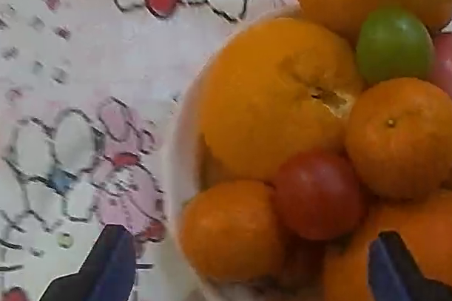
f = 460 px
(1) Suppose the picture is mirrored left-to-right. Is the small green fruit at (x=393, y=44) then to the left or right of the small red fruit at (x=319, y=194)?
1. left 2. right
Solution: 1. left
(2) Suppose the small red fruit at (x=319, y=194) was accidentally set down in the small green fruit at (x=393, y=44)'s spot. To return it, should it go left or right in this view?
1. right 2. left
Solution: 2. left
